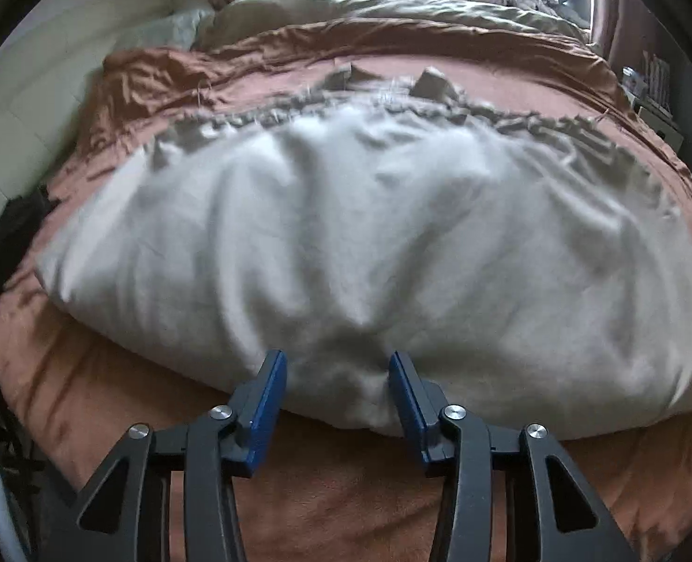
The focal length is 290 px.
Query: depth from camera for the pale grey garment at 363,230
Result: About 13.9 centimeters.
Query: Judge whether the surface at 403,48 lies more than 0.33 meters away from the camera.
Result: Yep.
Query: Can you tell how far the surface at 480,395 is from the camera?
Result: About 10.6 centimeters.
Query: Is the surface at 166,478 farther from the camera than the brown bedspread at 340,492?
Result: Nope.
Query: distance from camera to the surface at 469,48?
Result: About 48.3 centimeters.
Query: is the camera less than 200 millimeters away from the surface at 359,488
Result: Yep.
